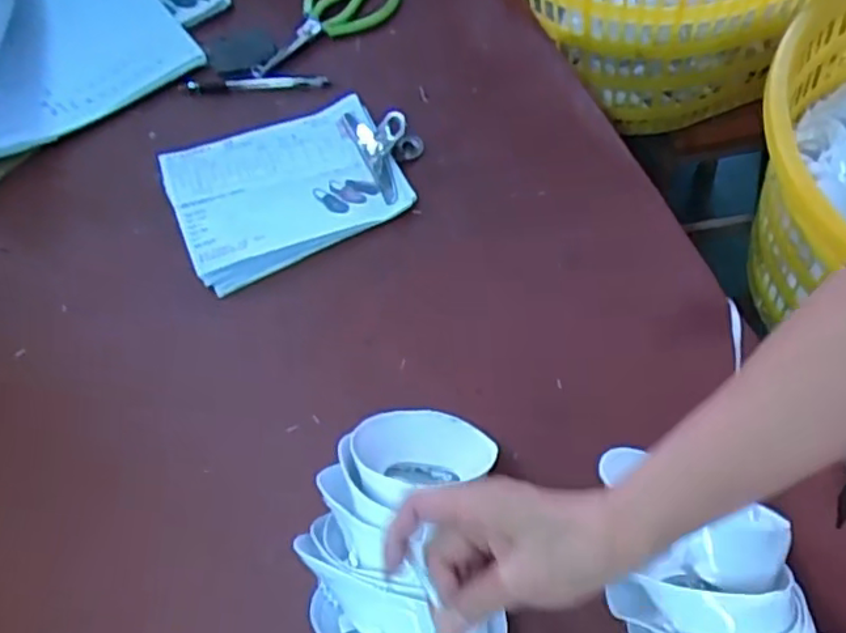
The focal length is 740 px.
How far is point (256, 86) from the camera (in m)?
0.79
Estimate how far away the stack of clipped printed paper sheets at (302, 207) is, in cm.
72.5
